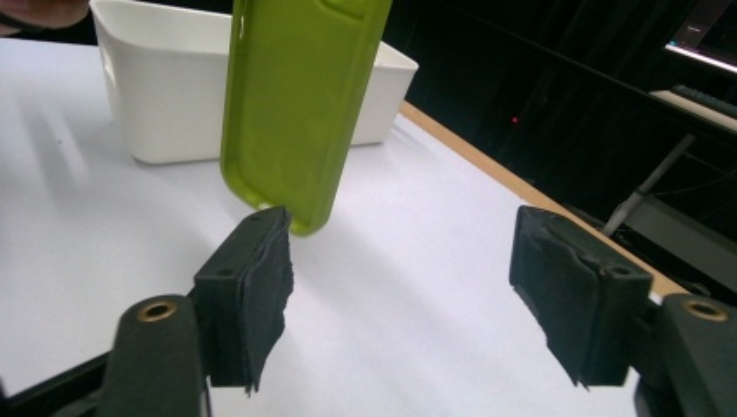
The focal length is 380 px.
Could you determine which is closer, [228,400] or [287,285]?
[287,285]

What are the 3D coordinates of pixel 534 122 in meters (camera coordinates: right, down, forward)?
(0.704, -0.362, 1.591)

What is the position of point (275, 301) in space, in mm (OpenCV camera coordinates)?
(-21, 21, 86)

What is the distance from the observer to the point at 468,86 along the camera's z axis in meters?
1.56

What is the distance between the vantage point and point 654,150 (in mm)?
1688

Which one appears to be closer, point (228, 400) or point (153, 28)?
point (228, 400)

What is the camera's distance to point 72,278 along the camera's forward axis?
0.669ft

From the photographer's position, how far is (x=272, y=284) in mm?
83

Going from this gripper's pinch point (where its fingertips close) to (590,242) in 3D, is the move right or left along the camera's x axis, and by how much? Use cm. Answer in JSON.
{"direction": "right", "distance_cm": 3.8}

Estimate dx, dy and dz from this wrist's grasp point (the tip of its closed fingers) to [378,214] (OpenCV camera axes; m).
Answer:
(0.000, -0.001, 0.221)

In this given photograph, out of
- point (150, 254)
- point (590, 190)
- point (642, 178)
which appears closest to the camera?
point (150, 254)

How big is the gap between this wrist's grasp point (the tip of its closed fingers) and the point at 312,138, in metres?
0.09

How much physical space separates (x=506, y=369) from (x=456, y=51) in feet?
4.99

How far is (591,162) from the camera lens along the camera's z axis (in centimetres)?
187.4

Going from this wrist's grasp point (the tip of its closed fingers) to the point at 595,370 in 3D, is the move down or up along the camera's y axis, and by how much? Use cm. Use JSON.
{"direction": "down", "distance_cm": 2.5}

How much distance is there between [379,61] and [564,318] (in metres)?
0.41

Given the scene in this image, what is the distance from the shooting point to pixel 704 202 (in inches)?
61.75

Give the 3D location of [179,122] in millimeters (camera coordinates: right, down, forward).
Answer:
(-140, -64, 280)

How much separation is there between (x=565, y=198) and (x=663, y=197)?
1.560 ft

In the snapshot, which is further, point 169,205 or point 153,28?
point 153,28

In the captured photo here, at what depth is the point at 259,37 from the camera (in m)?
0.18

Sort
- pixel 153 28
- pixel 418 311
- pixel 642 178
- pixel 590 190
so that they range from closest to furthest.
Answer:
pixel 418 311 < pixel 153 28 < pixel 642 178 < pixel 590 190

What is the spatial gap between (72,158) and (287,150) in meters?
0.19

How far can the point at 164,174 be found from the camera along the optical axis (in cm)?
29.2

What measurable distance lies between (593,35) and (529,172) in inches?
28.13

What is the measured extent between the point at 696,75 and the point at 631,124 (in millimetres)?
274

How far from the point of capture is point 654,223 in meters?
1.49
